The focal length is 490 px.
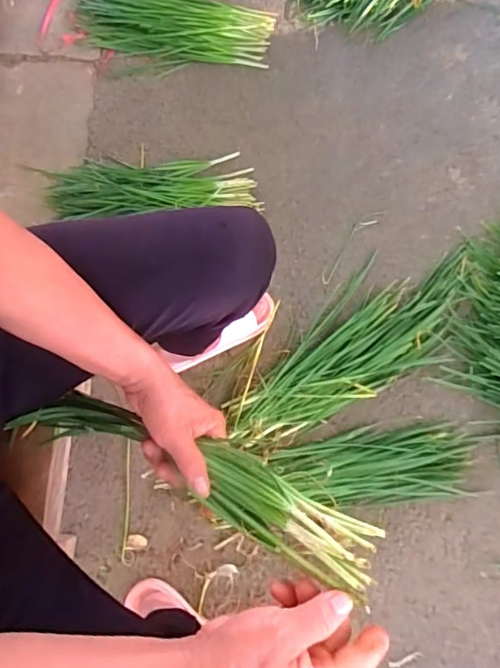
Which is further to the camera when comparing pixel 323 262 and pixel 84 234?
pixel 323 262

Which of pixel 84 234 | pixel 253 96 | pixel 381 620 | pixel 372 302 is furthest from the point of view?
pixel 253 96

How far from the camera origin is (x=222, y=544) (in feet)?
2.626

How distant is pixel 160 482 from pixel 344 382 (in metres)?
0.340

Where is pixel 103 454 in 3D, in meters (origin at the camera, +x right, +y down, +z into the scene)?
(-0.242, 0.191, 0.821)

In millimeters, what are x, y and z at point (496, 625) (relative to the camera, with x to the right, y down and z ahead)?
(356, 419, 819)

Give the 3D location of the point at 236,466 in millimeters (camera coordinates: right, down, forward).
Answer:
(-13, 106, 425)

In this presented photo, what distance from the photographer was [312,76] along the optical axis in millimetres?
1024

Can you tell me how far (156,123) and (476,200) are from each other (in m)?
0.661

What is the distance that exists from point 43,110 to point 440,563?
1.090 metres

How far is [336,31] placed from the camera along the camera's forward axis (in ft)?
3.465

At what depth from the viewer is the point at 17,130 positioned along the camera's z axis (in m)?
0.945

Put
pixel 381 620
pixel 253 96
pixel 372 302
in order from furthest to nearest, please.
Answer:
pixel 253 96 → pixel 372 302 → pixel 381 620

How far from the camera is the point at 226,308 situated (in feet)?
1.610

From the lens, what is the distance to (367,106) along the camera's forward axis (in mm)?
1019

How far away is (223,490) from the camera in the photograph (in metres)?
0.426

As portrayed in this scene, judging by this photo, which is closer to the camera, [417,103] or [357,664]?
[357,664]

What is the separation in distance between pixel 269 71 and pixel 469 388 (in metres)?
0.746

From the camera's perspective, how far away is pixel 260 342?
0.881 metres

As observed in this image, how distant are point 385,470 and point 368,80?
0.786 m

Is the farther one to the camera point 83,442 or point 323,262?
point 323,262

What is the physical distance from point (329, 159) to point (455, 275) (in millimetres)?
324

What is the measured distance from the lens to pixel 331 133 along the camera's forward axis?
0.979 meters
